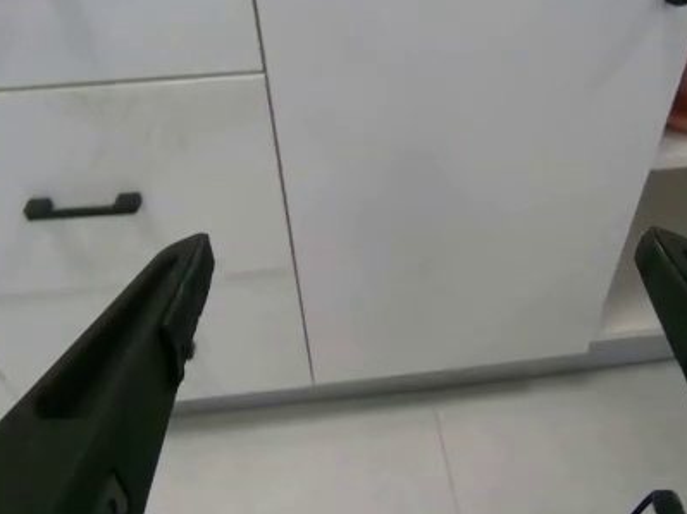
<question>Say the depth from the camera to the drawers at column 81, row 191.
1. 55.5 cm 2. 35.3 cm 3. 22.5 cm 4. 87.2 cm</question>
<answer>1</answer>
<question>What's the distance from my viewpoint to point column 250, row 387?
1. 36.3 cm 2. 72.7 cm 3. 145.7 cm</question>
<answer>2</answer>
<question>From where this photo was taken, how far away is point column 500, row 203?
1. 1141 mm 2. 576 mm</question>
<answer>2</answer>
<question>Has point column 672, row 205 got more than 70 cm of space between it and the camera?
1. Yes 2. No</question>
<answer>1</answer>
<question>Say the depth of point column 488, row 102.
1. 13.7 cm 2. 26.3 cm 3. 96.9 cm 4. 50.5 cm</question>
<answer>4</answer>
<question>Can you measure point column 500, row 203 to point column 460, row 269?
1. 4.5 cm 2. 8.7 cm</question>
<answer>2</answer>
